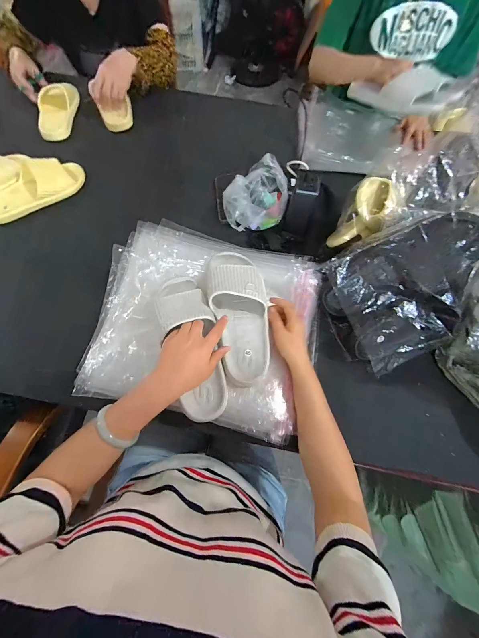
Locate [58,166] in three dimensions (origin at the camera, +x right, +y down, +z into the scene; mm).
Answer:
(-458, -386, 642)

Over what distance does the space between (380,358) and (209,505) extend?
36.7 centimetres

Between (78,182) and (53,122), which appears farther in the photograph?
(53,122)

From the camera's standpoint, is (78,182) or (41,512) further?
(78,182)

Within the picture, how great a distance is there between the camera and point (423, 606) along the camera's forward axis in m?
1.025

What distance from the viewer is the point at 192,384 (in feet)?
1.263

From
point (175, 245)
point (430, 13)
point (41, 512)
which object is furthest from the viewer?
point (430, 13)

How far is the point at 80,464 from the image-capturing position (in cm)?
35.0

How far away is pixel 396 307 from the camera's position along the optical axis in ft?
1.457

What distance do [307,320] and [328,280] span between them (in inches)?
3.62

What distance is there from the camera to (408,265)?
0.413 m

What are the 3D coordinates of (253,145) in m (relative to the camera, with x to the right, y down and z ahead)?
(0.047, -0.584, 0.855)

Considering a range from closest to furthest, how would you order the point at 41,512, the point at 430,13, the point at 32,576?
the point at 32,576
the point at 41,512
the point at 430,13

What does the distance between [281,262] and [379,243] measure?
0.608 ft

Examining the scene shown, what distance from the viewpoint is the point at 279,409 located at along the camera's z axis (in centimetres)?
45.2

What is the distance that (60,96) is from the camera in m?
0.764

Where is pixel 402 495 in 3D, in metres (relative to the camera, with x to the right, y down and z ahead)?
(0.584, 0.635, 0.912)

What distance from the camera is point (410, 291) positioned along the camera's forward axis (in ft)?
1.403

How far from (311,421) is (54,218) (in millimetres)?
813

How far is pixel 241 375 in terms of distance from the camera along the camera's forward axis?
44.2 cm

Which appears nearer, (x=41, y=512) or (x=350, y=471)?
(x=41, y=512)

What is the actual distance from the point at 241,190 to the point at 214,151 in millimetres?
420

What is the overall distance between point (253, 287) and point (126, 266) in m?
0.263
